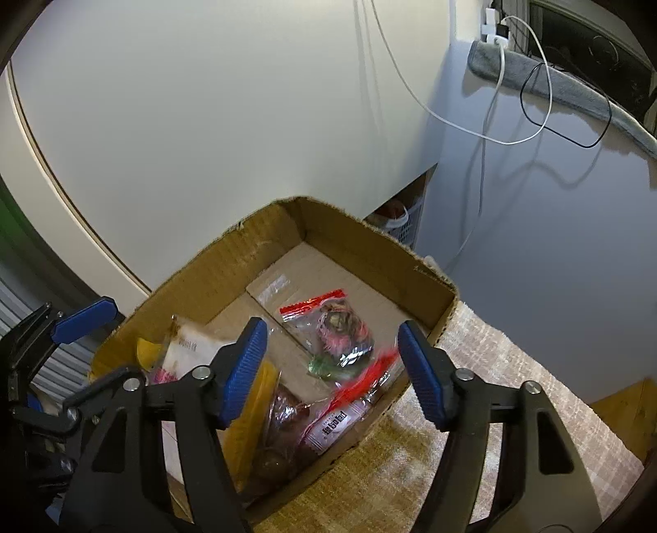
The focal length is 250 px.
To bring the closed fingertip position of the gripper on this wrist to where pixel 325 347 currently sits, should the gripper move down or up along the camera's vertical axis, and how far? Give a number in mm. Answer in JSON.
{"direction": "down", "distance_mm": 30}

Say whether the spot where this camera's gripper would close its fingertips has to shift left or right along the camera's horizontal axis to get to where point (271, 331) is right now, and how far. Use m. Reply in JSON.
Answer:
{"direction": "left", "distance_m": 0.050}

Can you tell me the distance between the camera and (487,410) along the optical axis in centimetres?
5.2

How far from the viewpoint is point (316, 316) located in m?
0.200

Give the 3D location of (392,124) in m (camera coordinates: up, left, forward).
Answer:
(0.218, -0.101, 0.362)

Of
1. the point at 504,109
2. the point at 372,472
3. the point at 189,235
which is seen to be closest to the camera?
the point at 372,472

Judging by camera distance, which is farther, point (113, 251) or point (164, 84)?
point (113, 251)

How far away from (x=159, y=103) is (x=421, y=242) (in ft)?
2.578

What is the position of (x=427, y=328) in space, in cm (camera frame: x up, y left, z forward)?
(-5.5, -7.8, 18.6)

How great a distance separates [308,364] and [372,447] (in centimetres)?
8.1

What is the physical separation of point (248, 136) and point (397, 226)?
45.0 cm

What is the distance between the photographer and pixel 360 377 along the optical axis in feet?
0.551

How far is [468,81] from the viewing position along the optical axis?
357 mm

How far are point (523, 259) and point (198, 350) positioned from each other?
67.7 cm

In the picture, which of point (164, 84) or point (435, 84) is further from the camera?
point (435, 84)

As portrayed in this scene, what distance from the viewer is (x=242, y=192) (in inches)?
10.06

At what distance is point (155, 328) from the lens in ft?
0.567

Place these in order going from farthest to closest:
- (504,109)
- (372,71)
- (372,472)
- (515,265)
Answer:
(515,265), (504,109), (372,71), (372,472)

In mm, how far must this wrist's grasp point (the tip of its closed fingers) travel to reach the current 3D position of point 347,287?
93

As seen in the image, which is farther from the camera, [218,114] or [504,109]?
[504,109]

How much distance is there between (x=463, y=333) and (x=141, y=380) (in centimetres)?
21.4

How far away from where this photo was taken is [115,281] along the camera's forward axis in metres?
0.182

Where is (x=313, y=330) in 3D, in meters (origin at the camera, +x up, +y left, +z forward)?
(-0.056, 0.013, 0.194)

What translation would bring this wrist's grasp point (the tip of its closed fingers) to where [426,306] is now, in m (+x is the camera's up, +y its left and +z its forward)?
(0.002, -0.069, 0.044)

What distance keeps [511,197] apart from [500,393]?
1.822ft

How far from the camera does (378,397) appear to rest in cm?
15.9

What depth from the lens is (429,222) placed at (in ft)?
2.337
